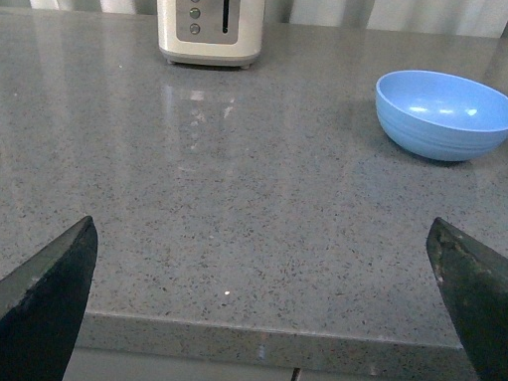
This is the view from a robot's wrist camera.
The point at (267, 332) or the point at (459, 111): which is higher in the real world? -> point at (459, 111)
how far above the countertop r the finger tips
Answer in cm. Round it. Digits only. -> 15
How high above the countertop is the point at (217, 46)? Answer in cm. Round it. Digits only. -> 4
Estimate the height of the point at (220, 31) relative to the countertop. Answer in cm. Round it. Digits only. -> 6
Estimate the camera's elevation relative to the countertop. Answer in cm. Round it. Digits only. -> 22
